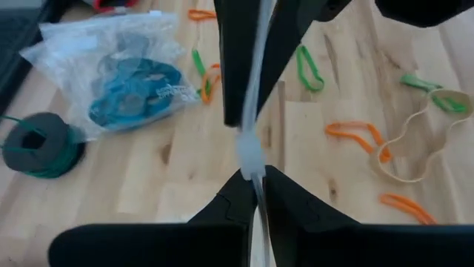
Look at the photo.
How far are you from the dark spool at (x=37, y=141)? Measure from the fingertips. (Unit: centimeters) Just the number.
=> 27.4
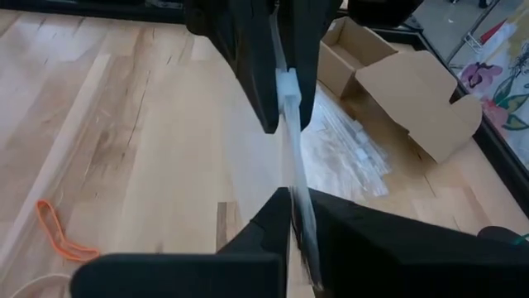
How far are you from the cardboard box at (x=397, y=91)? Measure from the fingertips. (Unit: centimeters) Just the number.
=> 29.8
